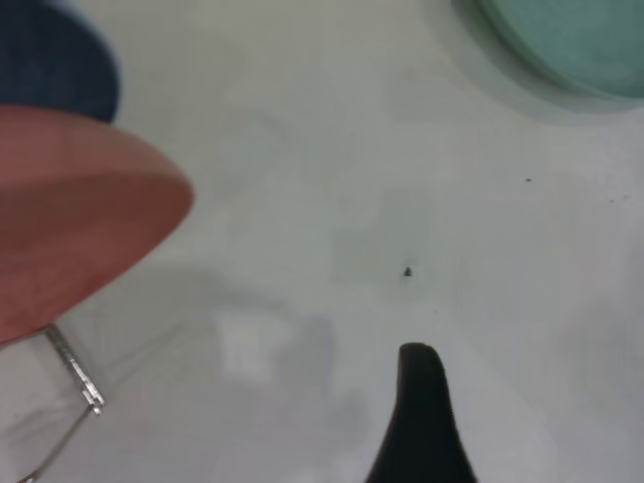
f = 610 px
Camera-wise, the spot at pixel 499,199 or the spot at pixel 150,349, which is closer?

the spot at pixel 150,349

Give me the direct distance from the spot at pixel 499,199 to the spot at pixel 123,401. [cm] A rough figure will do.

21 cm

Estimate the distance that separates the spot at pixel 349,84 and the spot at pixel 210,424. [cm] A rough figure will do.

18 cm

